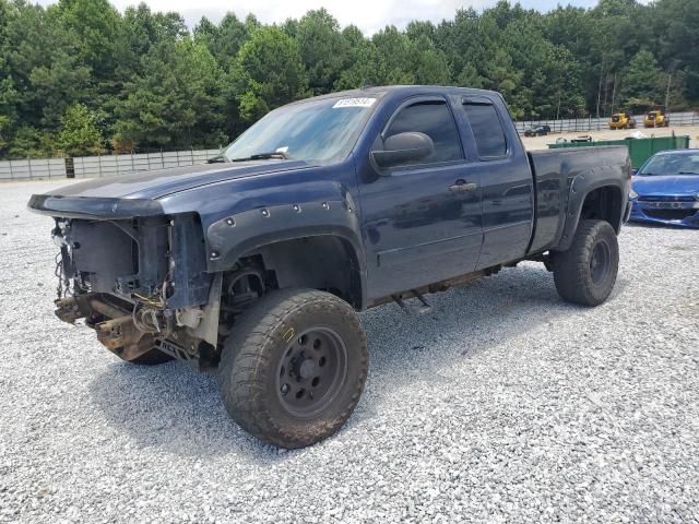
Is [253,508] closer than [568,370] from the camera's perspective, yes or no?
Yes

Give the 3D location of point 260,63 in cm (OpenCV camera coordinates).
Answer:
(-916, -2040, 5872)

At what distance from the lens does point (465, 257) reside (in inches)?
168

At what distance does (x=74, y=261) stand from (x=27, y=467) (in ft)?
3.81

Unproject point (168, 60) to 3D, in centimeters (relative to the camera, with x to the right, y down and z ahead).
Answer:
(-1765, -1968, 5572)

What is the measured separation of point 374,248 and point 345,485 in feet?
4.66

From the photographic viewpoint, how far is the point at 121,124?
52.2 m

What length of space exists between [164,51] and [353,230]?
194ft

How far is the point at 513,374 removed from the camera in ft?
13.4

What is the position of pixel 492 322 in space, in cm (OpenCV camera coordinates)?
(133, 56, 531)

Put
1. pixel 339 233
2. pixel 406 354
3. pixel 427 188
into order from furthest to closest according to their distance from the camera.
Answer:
pixel 406 354 → pixel 427 188 → pixel 339 233

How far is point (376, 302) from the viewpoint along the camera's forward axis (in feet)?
13.1

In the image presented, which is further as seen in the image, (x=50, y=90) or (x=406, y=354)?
(x=50, y=90)

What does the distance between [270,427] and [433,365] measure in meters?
1.72

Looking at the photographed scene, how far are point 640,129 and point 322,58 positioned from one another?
3773cm

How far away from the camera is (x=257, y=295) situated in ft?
11.4

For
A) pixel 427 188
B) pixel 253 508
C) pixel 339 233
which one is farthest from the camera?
pixel 427 188

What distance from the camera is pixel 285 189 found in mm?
3119

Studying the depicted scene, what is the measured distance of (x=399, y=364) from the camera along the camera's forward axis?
4395 mm

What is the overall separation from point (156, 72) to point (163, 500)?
2255 inches

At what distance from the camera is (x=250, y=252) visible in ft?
9.89

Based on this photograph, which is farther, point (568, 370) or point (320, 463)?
point (568, 370)

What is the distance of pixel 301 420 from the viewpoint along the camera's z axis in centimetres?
314
